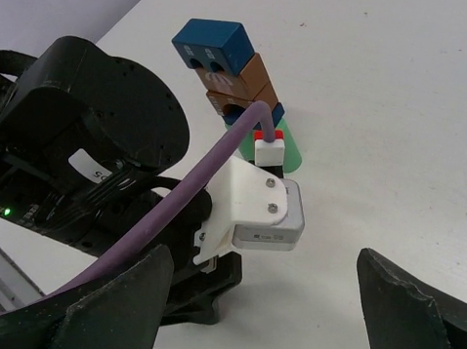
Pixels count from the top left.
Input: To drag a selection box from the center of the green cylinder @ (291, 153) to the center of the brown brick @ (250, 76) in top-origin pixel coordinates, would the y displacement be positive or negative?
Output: negative
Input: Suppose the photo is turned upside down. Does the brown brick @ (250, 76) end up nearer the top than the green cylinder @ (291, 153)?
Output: no
